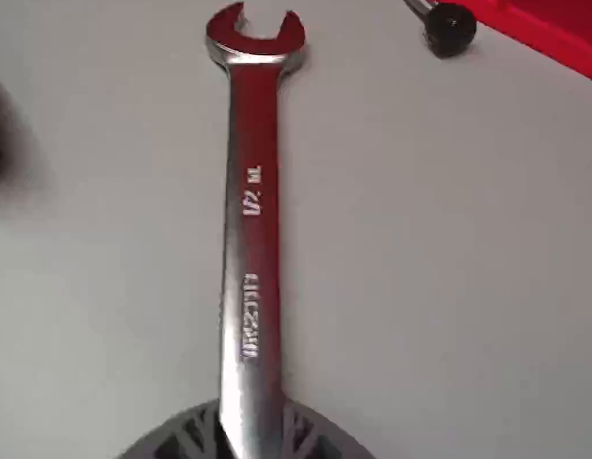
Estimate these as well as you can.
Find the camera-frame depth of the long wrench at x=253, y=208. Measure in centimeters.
13.5
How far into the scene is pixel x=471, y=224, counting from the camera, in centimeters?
14.5
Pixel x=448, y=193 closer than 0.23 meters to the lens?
Yes.
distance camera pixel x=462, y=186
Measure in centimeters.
15.0
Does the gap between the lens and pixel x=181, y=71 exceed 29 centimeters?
No.
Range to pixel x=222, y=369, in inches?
4.5
